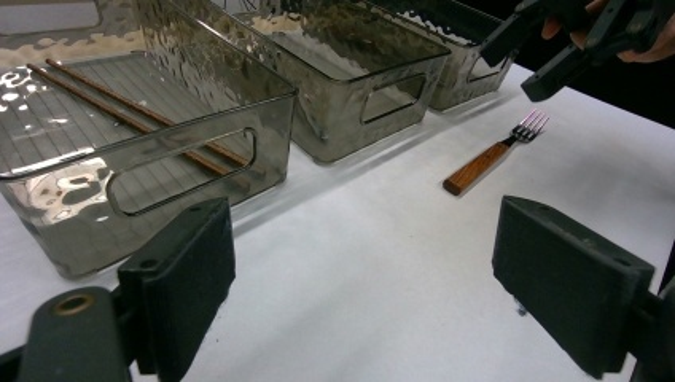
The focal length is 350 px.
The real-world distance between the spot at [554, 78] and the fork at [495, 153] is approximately 9 centimeters.
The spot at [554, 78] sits 25 centimeters from the camera.
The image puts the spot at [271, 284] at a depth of 20 centimeters.
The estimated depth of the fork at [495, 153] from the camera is 33 centimeters.
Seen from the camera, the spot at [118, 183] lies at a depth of 24 centimeters.
